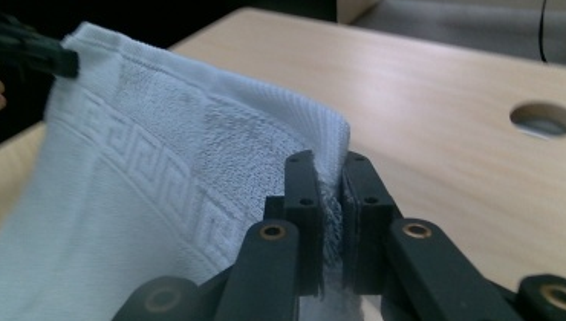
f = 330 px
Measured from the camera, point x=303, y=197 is 79 millimeters away.
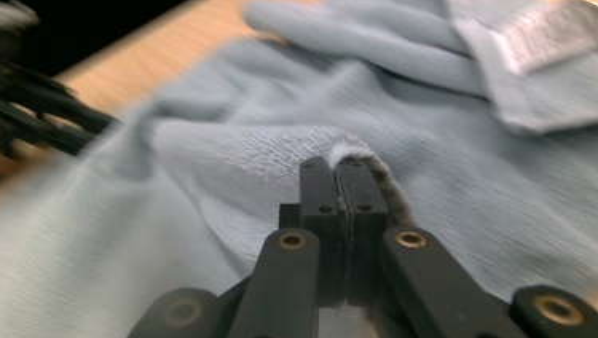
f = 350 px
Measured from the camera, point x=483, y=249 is 163 millimeters away.
